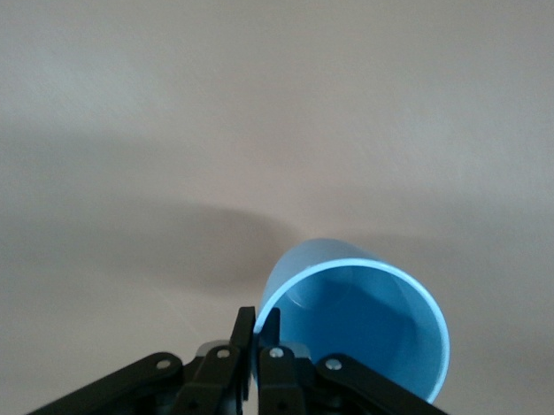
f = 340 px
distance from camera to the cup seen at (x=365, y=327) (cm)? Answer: roughly 19.6 centimeters
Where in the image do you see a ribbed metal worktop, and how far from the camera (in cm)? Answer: not in frame
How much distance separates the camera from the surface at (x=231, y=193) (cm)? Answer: roughly 28.2 centimeters
